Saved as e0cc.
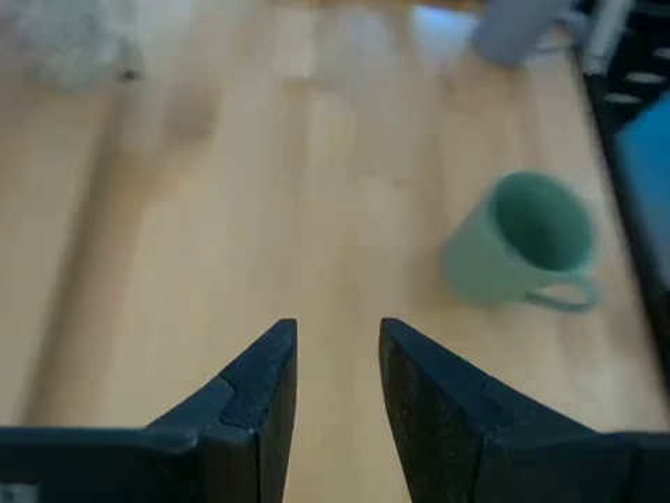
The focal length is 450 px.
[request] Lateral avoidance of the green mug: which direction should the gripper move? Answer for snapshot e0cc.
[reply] Left
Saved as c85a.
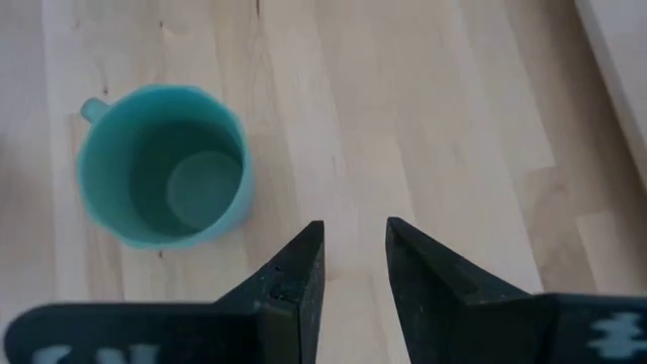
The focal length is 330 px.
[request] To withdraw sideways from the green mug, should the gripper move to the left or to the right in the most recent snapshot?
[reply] Right
